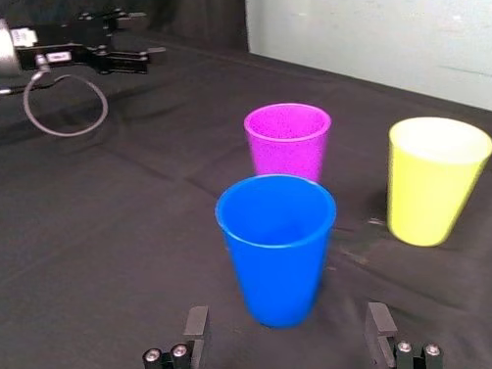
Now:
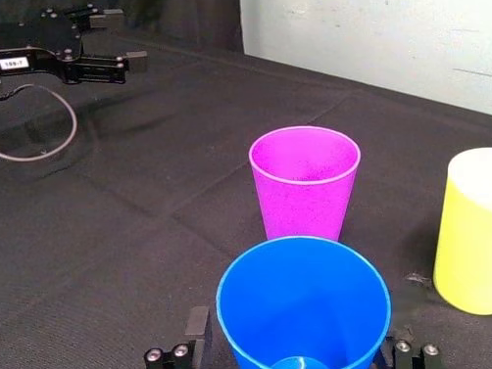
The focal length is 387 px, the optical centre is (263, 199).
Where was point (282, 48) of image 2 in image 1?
[285, 48]
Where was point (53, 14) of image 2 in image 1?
[88, 17]
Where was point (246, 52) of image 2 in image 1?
[251, 51]
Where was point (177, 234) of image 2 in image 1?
[190, 192]
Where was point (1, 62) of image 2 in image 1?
[49, 55]
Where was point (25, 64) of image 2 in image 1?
[68, 57]
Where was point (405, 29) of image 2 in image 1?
[395, 30]
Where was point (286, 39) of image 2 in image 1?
[288, 40]
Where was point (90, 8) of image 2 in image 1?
[118, 11]
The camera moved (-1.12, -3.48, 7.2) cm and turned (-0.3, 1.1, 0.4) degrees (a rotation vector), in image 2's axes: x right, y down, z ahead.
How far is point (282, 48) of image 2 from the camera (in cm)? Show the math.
Match in image 1: (285, 48)
Lens distortion: small
Without the rotation = (285, 48) rotated by (0.3, -1.1, -0.4) degrees = (277, 46)
Shift in x = 277 - 282 = -5 px, too small to triangulate
Depth by eye: about 91.5 cm
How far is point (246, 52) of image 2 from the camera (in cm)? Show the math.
Match in image 1: (251, 51)
Lens distortion: small
Without the rotation = (251, 51) rotated by (0.3, -1.1, -0.4) degrees = (242, 49)
Shift in x = 242 - 246 = -4 px, too small to triangulate
Depth by eye: about 100.0 cm
